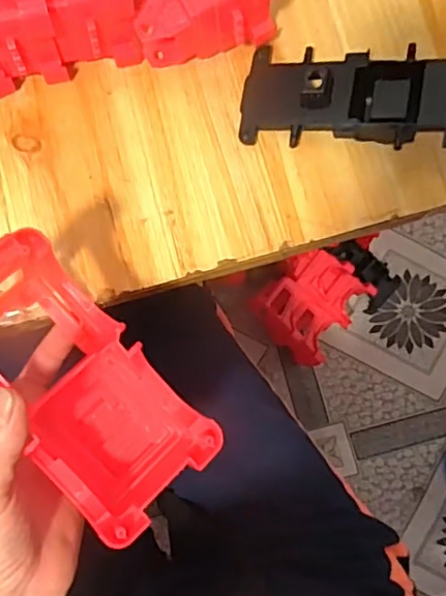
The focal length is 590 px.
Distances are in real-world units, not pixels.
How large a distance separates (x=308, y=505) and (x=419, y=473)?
515 mm

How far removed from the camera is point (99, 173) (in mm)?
413

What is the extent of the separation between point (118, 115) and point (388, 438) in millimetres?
693

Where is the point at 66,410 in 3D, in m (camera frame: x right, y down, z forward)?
(-0.092, 0.066, 0.342)

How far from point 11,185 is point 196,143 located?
132 millimetres

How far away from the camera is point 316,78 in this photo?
0.399 meters

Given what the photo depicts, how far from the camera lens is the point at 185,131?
1.388 feet

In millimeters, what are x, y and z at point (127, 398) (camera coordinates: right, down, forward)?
(-56, 60, 346)

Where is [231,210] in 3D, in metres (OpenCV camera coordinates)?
(0.005, -0.061, 0.414)

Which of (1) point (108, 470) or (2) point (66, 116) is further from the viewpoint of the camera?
(2) point (66, 116)

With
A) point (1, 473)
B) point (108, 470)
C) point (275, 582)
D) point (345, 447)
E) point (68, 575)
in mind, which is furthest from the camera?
point (345, 447)

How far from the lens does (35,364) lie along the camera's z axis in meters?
0.360

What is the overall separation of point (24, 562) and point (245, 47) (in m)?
0.364

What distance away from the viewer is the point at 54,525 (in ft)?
1.031

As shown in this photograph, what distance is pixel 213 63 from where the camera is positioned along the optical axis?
43.3 centimetres

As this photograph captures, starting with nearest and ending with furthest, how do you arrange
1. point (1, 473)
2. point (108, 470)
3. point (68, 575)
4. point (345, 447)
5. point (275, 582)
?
point (1, 473) → point (68, 575) → point (108, 470) → point (275, 582) → point (345, 447)

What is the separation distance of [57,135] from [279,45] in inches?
6.89

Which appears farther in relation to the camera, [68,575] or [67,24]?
[67,24]

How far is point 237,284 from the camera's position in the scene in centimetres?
93.4

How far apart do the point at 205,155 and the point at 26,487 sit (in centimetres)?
24.8

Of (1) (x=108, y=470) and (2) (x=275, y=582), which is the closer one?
(1) (x=108, y=470)

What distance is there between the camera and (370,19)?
17.84 inches

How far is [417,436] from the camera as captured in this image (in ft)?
3.063
